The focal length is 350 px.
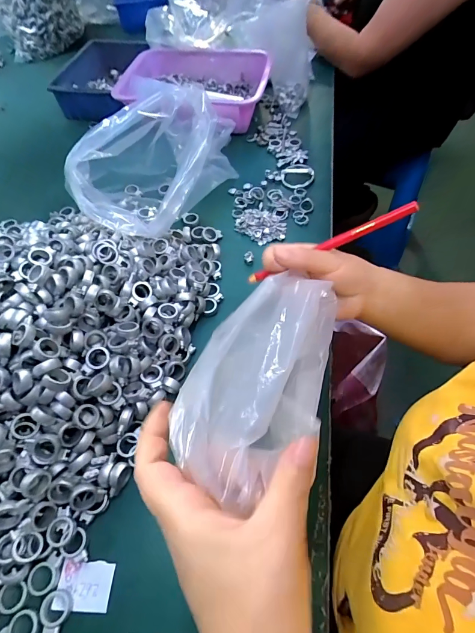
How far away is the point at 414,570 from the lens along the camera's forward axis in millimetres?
208

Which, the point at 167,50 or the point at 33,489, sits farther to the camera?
the point at 167,50

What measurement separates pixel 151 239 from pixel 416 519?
44.6cm

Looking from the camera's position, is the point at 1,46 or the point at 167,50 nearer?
the point at 167,50

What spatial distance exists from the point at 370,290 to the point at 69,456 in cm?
35.3

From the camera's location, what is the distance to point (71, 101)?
75.9 centimetres

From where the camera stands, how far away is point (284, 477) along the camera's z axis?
17.6 cm

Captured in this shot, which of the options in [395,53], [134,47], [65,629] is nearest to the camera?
[65,629]

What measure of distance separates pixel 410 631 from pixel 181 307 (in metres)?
0.36

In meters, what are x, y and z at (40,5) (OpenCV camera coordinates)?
(-0.504, -0.799, 0.886)

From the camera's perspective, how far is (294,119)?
70.1 centimetres

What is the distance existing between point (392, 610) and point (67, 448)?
315mm

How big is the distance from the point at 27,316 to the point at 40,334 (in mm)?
24

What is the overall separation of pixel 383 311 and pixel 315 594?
272mm

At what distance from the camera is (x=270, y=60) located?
72.4cm

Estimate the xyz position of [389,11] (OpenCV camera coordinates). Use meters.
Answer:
(0.290, -0.583, 0.659)

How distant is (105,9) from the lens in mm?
1051

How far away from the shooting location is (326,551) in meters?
0.33

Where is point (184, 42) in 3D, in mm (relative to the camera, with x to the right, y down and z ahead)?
(-111, -581, 732)

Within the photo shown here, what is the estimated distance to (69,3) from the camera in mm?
922

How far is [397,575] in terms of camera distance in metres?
0.21

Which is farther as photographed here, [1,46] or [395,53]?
[1,46]

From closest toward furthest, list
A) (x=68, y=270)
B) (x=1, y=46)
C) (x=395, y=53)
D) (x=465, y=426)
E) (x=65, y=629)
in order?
(x=465, y=426), (x=65, y=629), (x=68, y=270), (x=395, y=53), (x=1, y=46)
